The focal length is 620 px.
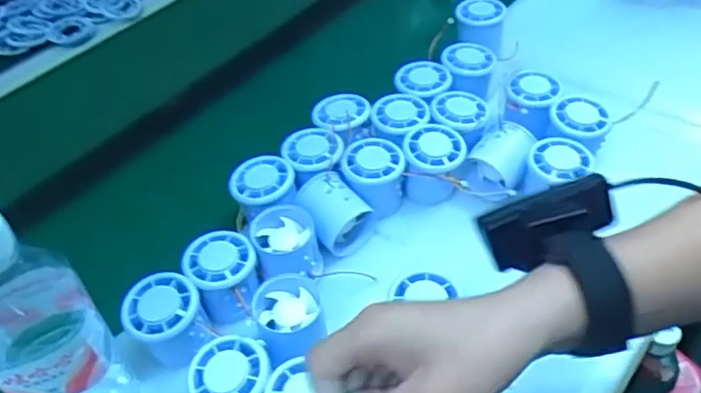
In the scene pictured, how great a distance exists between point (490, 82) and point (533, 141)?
0.306 feet

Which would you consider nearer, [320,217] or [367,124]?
[320,217]

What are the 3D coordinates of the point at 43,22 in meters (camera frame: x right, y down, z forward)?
(-0.421, -0.238, 0.850)

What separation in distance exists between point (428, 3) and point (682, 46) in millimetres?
612

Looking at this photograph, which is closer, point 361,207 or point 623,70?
point 361,207

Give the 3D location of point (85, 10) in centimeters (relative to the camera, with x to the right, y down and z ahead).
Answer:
(-37.0, -26.0, 86.6)

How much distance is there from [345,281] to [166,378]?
0.523 feet

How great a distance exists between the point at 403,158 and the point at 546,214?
9.99 inches

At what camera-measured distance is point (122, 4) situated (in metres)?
0.865

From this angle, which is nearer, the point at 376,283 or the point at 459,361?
the point at 459,361

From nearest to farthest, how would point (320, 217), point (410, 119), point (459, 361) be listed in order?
1. point (459, 361)
2. point (320, 217)
3. point (410, 119)

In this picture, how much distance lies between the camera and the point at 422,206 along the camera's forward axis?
580 mm

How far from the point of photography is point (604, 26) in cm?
78.7

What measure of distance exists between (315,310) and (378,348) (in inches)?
7.70

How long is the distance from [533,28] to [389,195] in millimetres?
341

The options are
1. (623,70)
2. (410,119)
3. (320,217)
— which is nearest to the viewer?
(320,217)

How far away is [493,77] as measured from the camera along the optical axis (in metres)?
0.631

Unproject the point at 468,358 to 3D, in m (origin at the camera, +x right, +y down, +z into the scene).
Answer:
(0.051, 0.069, 0.266)

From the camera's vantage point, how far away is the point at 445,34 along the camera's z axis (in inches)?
25.95

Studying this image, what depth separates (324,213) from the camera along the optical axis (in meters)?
0.524

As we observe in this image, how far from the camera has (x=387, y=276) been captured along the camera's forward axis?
53.3 centimetres

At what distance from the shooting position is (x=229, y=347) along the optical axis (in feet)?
1.424

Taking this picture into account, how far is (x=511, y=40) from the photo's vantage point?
0.701m
